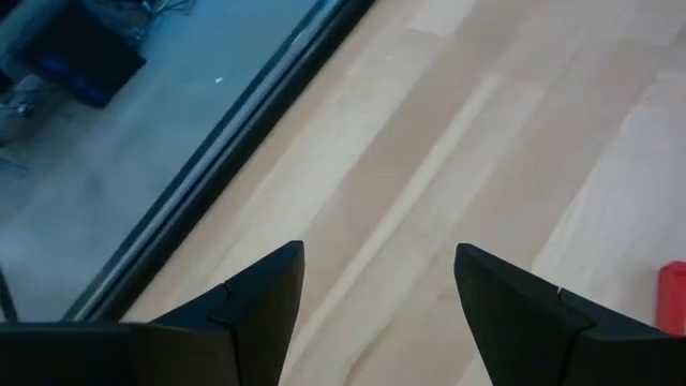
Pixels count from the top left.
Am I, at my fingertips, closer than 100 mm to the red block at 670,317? no
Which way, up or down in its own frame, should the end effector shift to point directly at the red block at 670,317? down
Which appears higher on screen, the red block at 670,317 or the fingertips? the fingertips
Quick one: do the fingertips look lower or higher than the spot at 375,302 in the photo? higher
